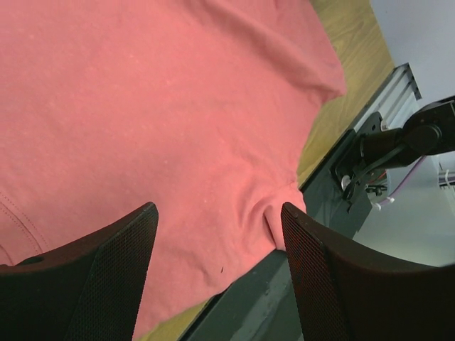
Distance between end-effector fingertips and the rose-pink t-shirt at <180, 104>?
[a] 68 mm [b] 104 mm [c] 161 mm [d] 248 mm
c

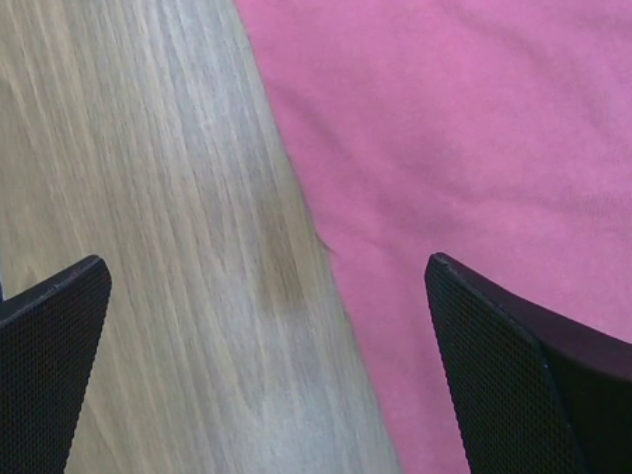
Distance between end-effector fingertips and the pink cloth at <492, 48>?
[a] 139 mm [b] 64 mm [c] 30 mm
a

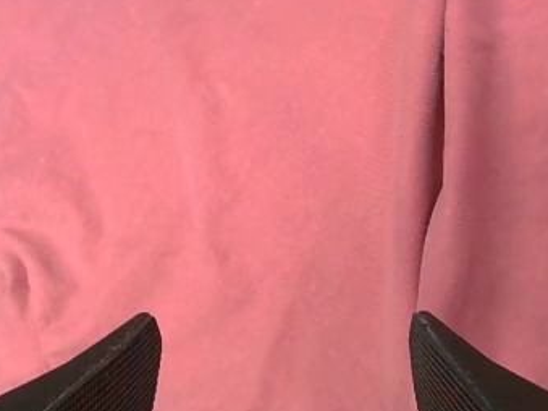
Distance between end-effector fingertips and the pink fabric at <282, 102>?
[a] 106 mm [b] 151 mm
b

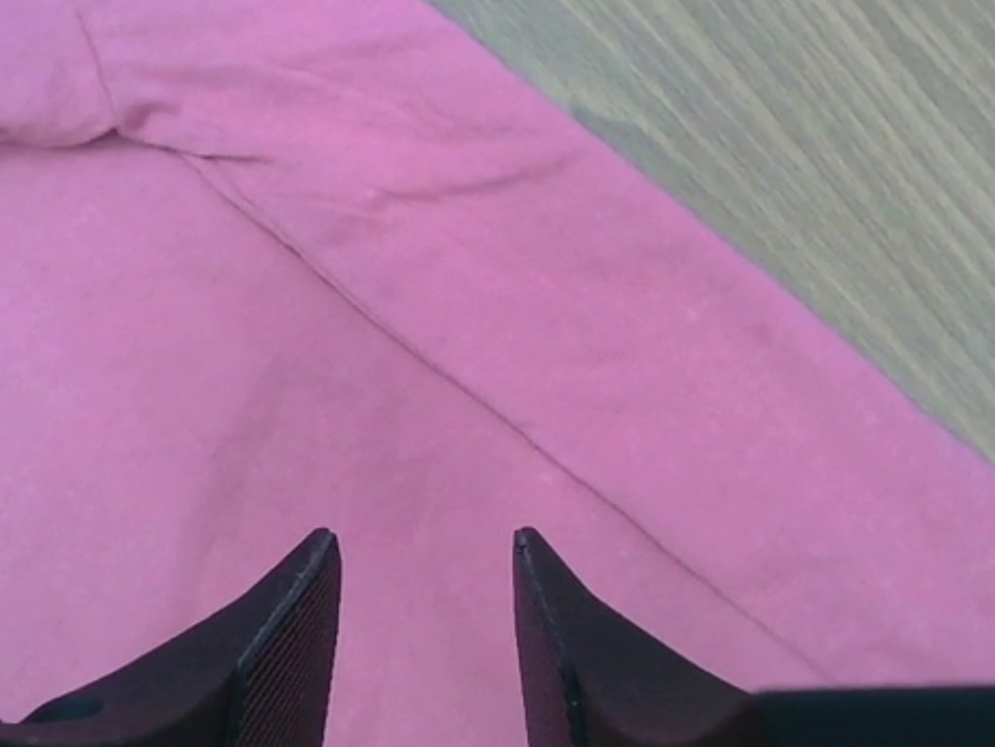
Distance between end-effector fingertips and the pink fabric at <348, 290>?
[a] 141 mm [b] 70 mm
a

